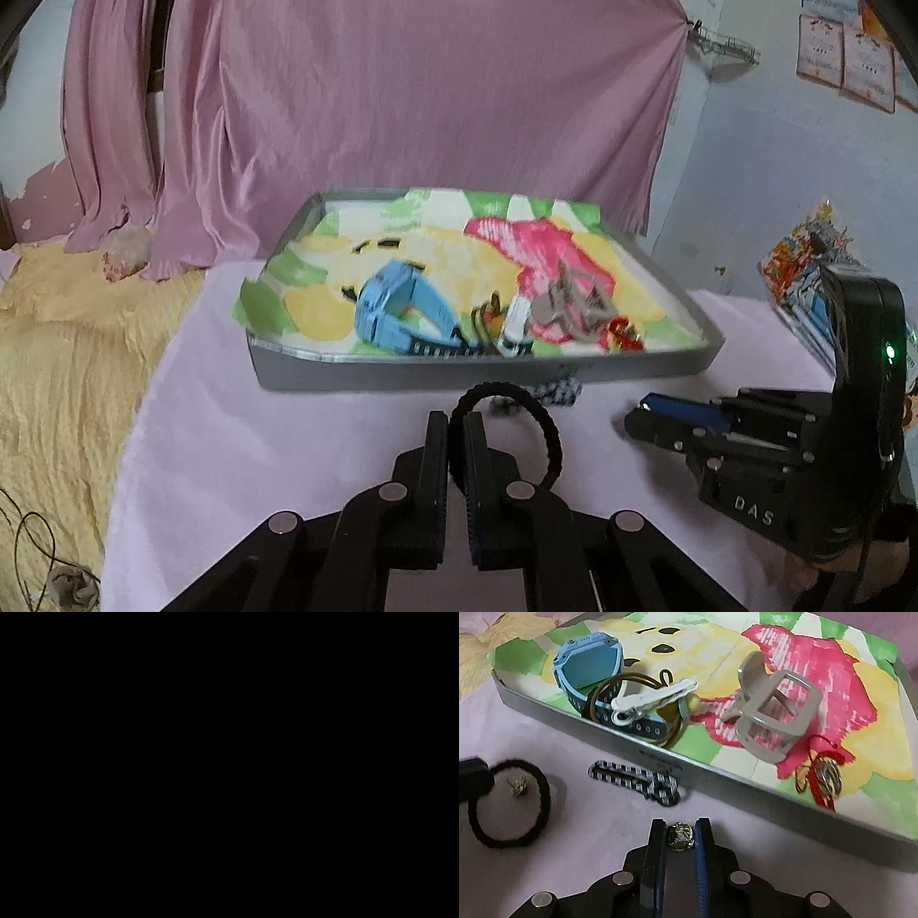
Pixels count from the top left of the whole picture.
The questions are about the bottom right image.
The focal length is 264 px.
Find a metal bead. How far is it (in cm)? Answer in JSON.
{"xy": [681, 835], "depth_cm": 12.2}
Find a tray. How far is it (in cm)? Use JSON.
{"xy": [759, 790], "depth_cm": 10.4}
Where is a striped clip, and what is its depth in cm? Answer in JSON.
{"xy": [635, 777], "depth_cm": 14.3}
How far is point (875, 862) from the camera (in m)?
0.10
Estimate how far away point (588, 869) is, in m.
0.12
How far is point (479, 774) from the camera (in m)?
0.12
